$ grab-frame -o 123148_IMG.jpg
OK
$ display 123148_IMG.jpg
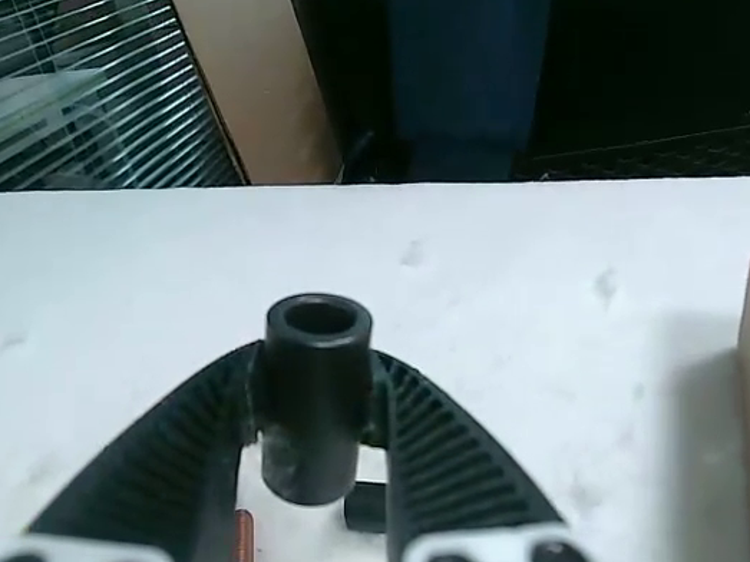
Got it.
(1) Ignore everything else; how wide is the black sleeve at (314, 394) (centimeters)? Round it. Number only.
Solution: 2
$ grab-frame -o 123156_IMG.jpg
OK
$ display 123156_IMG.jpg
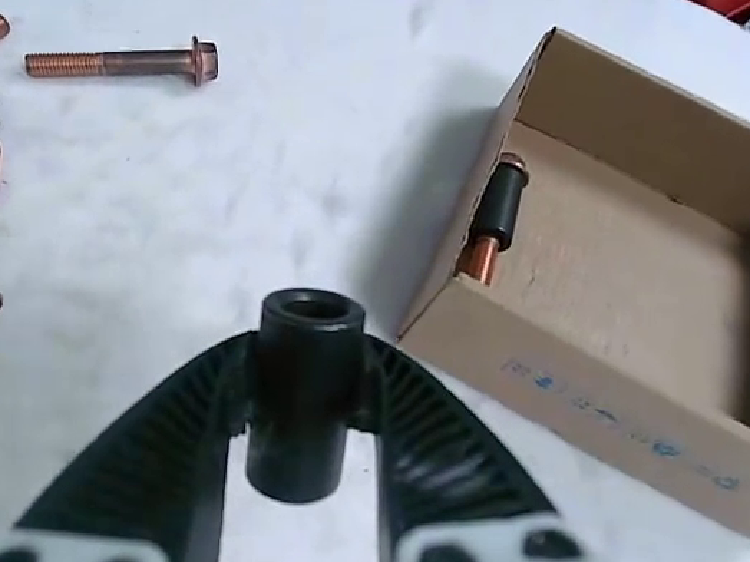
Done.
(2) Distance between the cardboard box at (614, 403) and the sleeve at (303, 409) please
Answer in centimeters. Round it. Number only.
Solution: 11
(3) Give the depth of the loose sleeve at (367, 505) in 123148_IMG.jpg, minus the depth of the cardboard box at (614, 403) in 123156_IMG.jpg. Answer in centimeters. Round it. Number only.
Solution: 3
